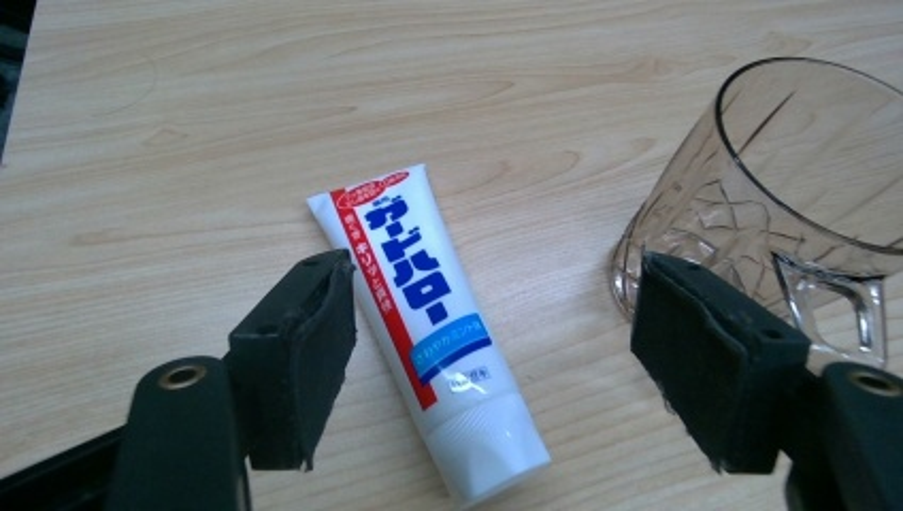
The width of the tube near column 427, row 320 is 40mm.
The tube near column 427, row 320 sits 172mm from the camera.
